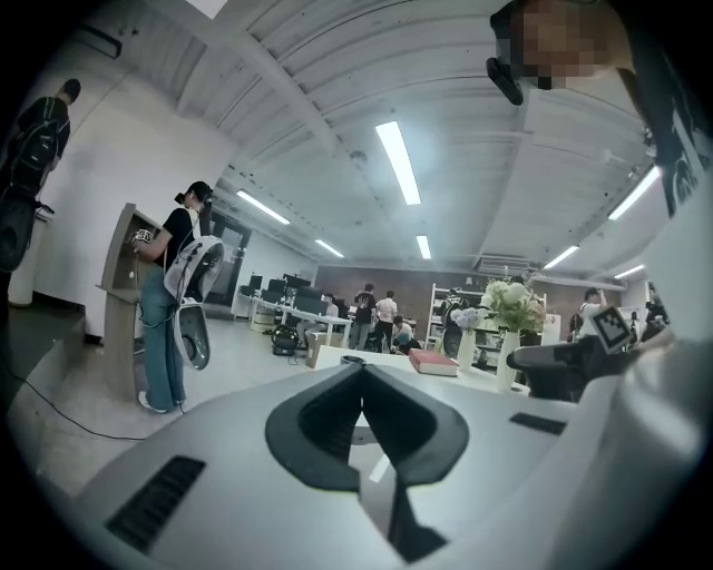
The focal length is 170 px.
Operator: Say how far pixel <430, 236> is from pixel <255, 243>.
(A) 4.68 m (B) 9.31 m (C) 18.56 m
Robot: A
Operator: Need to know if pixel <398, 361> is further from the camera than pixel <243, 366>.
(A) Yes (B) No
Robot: B
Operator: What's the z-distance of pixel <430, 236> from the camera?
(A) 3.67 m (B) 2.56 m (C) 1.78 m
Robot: A
